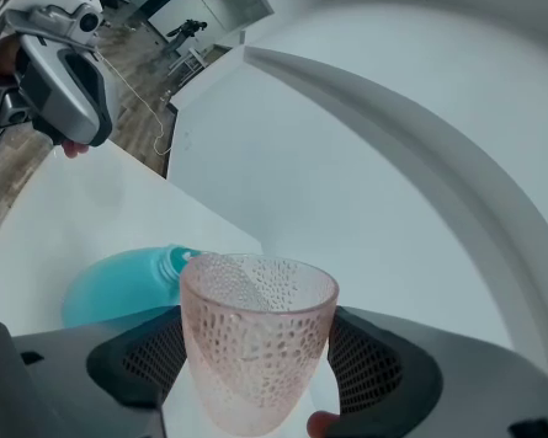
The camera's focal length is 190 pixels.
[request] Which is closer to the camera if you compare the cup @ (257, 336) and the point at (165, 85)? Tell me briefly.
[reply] The cup @ (257, 336).
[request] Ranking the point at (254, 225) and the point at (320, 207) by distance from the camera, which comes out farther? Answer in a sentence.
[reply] The point at (254, 225) is the farther one.
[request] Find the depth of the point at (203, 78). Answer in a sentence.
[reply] I'd say 231.4cm.
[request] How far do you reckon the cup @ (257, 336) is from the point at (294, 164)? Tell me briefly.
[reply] Around 86.9cm, point to point.
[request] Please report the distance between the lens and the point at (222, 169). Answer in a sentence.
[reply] The depth is 113.4cm.
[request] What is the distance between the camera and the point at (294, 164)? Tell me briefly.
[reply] Roughly 86.4cm.
